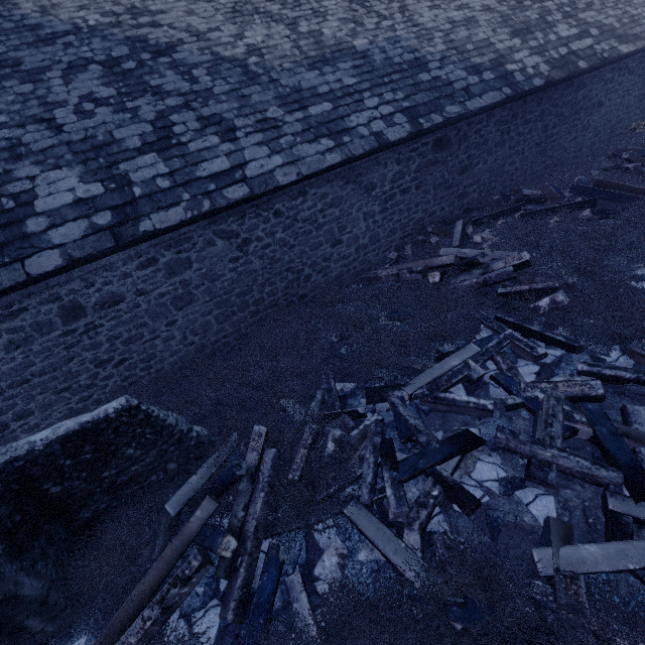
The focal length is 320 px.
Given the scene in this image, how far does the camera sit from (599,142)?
36.2 ft

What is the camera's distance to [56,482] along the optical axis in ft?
11.8

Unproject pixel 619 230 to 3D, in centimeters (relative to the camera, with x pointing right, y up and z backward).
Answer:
(595, 185, -647)

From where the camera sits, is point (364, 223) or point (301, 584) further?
point (364, 223)

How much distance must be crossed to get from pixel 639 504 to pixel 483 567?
1.62m

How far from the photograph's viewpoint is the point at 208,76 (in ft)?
21.0

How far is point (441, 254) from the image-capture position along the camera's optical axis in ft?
23.4

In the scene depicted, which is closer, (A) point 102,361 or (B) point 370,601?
(B) point 370,601

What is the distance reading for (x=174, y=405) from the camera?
5.25m

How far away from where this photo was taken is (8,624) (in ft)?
9.98

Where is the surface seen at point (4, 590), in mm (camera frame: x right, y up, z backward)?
(-2836, -2387, -2877)

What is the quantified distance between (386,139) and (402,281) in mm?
2957

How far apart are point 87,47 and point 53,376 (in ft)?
20.1

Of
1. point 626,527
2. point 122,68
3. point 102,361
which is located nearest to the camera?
point 626,527

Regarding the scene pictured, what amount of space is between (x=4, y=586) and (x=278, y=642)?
251 cm

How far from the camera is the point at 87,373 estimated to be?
5.66 m

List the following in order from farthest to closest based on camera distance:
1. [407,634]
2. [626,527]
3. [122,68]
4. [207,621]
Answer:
[122,68]
[207,621]
[626,527]
[407,634]

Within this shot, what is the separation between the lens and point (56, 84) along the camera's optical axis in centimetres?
571

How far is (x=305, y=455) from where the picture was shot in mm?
4055

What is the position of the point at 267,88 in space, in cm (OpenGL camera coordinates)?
(-112, 479, -659)

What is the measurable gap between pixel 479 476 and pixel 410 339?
84.6 inches

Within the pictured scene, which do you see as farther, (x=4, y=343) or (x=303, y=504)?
(x=4, y=343)

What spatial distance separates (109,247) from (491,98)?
8924mm
